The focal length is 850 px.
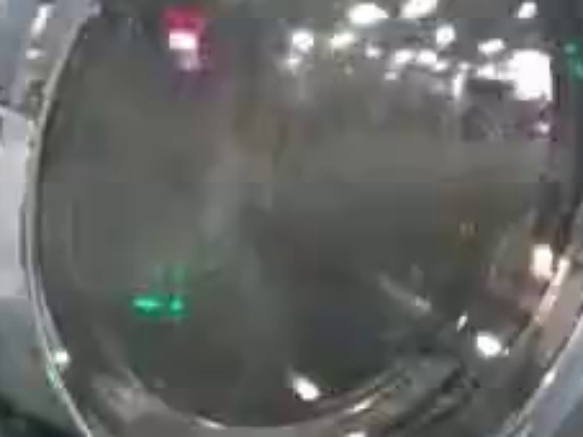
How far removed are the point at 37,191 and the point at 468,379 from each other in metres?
0.40

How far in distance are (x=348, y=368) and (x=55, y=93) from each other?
336 millimetres

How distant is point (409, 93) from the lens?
0.59 m

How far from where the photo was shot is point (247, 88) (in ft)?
1.75

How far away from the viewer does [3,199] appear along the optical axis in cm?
38.7

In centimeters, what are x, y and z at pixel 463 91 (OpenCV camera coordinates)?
(11.7, -8.6, 60.7)

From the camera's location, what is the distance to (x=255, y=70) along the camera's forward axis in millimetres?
532

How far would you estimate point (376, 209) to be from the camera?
60.4cm

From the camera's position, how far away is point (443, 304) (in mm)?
658

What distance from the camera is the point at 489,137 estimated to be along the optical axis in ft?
2.06

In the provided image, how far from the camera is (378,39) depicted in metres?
0.57

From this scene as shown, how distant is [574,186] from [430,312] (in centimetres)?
14.3

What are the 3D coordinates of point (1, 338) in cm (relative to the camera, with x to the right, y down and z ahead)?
(-14.5, 6.0, 41.1)

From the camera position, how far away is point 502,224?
656 mm

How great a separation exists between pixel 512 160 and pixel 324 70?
17.5 centimetres

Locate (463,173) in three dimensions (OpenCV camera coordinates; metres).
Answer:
(0.123, -0.031, 0.628)
